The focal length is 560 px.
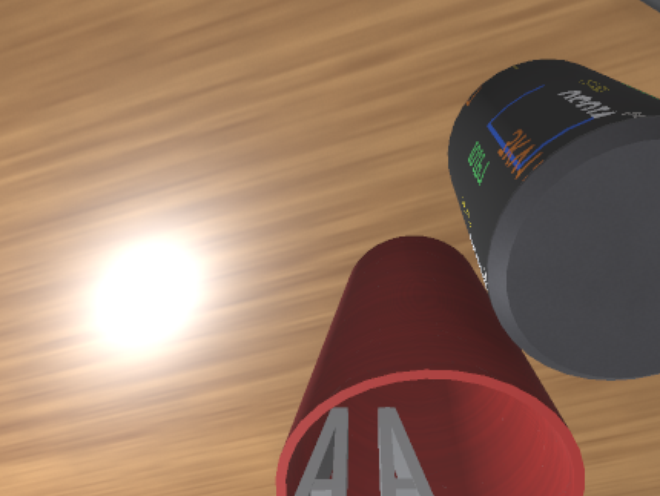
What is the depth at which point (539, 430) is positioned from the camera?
0.183 m

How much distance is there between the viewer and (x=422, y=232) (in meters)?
0.252

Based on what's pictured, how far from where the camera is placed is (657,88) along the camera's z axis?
215 mm

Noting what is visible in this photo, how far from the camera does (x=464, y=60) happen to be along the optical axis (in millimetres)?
218

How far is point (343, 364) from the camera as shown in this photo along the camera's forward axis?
164 millimetres

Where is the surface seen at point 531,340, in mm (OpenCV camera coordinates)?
(53, 24, 143)

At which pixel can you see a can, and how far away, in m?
(613, 220), 0.127 m

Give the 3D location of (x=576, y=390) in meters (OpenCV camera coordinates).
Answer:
(0.129, 0.074, 0.282)

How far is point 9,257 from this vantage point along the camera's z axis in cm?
27.8

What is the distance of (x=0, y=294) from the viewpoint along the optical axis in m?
0.287

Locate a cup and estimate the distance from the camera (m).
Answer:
(450,424), 0.231 m

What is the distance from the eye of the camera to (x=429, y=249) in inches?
9.27
